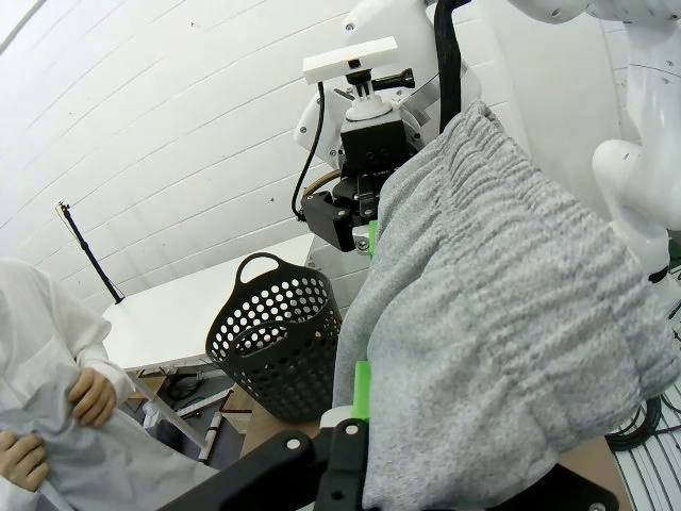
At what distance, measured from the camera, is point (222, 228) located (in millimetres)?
1825

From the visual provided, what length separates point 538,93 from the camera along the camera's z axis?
141.2 centimetres

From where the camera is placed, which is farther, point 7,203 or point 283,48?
point 7,203

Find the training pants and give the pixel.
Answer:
[500, 320]

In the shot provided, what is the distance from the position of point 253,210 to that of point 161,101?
693 millimetres

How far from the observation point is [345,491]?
0.078m

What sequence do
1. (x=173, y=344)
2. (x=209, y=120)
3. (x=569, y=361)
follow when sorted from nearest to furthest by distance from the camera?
(x=569, y=361)
(x=173, y=344)
(x=209, y=120)

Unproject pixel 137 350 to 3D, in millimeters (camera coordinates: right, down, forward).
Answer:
(-675, 306, 1146)

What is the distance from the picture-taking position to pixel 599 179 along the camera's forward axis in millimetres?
579

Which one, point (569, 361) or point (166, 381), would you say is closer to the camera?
point (569, 361)

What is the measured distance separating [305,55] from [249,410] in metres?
1.601

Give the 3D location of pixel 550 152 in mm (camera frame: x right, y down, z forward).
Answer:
(962, -485, 1524)

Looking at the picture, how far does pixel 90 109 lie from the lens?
5.080ft

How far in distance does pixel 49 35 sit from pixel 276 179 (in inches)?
59.20

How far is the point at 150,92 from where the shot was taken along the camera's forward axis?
5.024 ft

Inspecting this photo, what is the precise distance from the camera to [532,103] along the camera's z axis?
1439mm

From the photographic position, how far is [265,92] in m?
1.555

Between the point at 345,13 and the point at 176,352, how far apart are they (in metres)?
1.461
